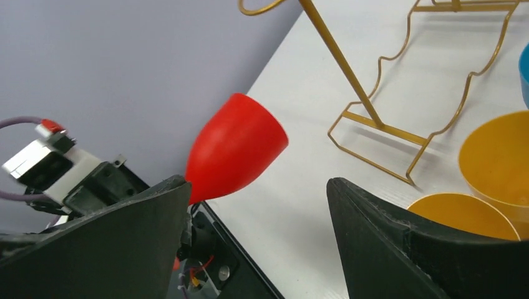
Taking image rows numbered from the top, is the row of the yellow cup at (495,149) minus the row of the blue cup at (524,93) positive or negative?
(A) positive
(B) negative
Answer:
A
If the items were numbered upward starting from the bottom of the picture, which of the yellow cup at (495,149) or the blue cup at (524,93) gets the larger number?
(A) the yellow cup
(B) the blue cup
Answer:
B
